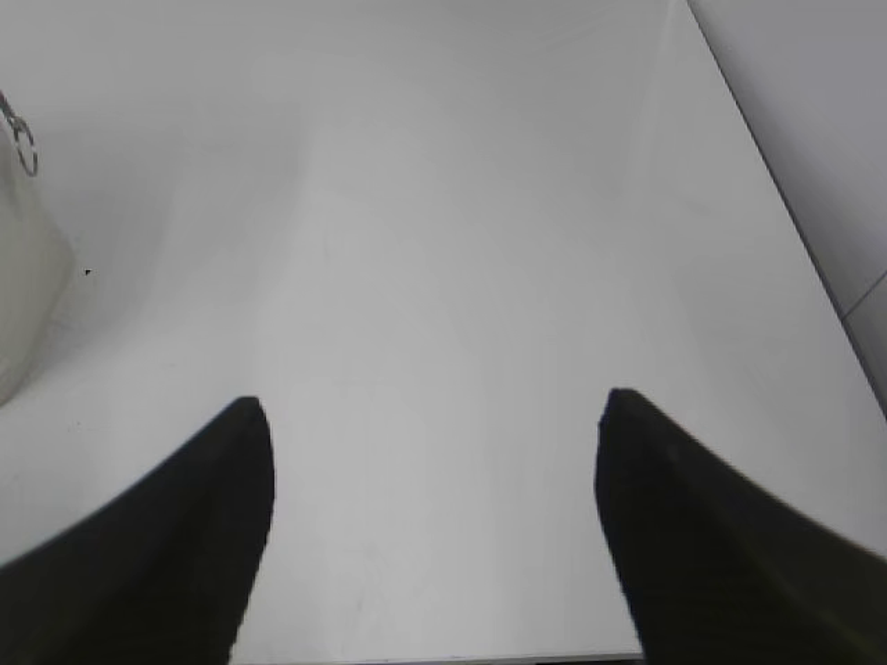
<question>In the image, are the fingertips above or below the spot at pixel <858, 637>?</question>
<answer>Above.</answer>
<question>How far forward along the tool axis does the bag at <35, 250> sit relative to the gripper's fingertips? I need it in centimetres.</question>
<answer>25.9 cm.</answer>
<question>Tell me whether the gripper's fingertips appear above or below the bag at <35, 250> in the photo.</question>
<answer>Below.</answer>
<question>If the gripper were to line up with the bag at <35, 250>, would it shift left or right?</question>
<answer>Left.</answer>
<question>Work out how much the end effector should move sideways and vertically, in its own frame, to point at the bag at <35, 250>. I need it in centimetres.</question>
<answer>Left 21.5 cm, down 5.3 cm.</answer>
